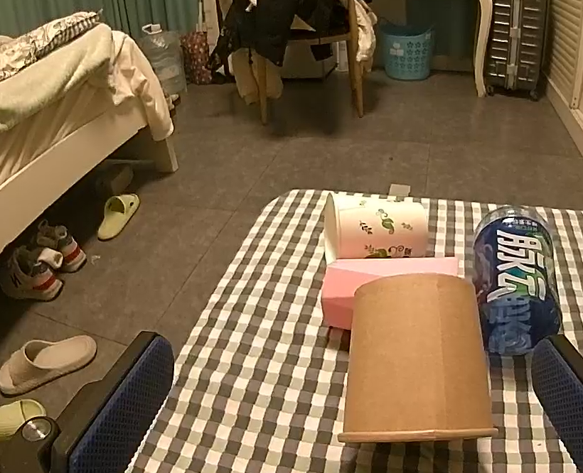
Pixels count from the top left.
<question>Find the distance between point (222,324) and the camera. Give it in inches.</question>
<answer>Looks like 13.7 inches.</answer>
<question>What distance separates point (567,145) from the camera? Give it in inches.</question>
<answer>Roughly 63.0 inches.</answer>
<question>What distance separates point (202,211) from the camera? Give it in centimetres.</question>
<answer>Depth: 146.5 centimetres.</answer>
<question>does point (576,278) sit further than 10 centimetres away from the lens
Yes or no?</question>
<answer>yes</answer>
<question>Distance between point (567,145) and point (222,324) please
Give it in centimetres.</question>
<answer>About 182.0 centimetres, straight-line.</answer>
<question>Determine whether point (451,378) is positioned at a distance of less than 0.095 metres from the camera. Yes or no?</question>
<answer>no</answer>
